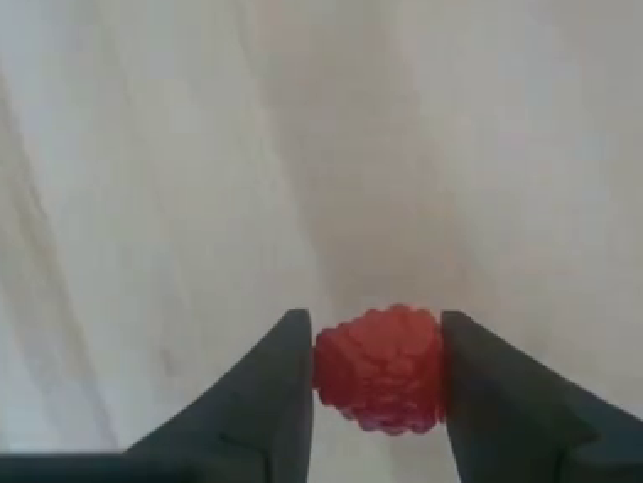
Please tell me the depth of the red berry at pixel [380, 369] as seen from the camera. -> 8.8 centimetres
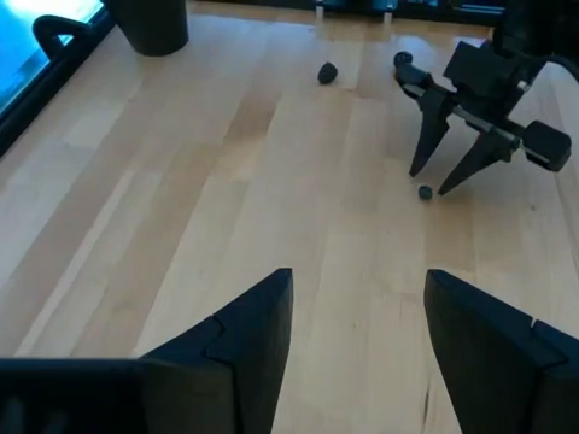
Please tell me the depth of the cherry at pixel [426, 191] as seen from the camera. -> 39.6 centimetres
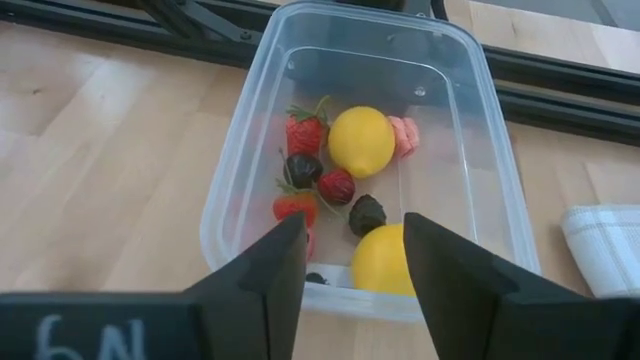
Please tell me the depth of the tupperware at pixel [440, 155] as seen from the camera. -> 24.8 centimetres
